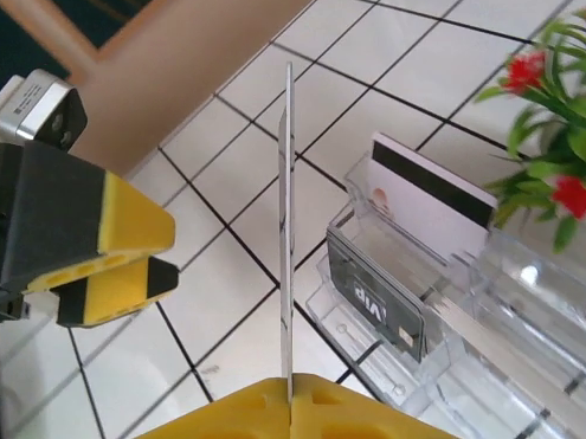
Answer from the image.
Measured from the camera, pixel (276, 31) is 62 cm away.
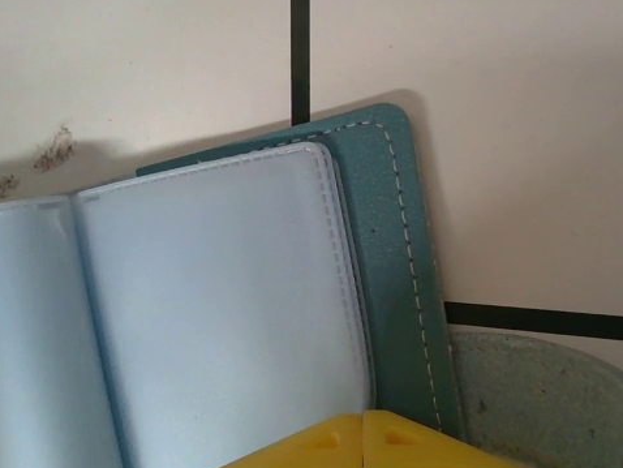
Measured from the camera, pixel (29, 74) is 13 cm away.
